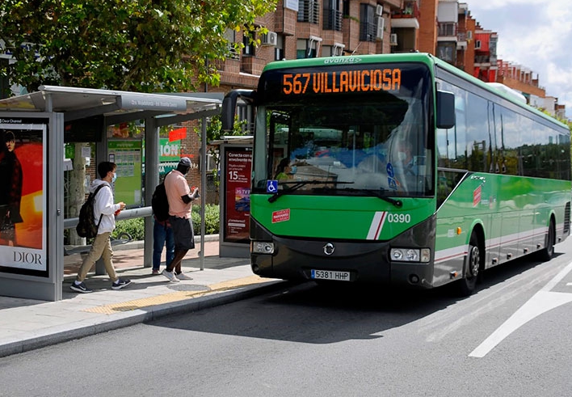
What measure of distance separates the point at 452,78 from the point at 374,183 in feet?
6.93

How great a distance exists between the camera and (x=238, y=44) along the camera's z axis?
650 inches

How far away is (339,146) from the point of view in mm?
9416

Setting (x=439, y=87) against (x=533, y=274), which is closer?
(x=439, y=87)

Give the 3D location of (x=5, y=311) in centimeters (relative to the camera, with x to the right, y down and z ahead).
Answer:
(-328, 132, 888)

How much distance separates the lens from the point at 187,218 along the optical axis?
1162cm

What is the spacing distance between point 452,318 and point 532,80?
18.5 feet

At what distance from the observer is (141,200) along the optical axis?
43.2 ft

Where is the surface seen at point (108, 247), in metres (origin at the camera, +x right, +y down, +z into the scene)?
(-2.49, 0.69, 10.65)

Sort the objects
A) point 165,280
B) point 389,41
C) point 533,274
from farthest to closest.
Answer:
point 389,41
point 533,274
point 165,280

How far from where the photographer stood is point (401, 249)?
922 cm

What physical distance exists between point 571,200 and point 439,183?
41.1 ft

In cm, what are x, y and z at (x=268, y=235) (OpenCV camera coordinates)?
(-23, 49, 1001)

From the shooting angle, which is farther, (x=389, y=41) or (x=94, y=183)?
(x=389, y=41)

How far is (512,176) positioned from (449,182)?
13.7ft

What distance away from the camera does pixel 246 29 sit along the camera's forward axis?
1632 cm

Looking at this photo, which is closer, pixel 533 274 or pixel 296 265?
pixel 296 265

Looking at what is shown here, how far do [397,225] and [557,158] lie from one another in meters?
10.5

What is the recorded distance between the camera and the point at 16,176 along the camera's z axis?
32.0 feet

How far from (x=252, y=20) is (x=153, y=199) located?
5.43m

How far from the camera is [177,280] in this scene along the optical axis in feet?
38.7

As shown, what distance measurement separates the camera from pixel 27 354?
23.6ft

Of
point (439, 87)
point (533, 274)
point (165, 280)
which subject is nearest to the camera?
point (439, 87)
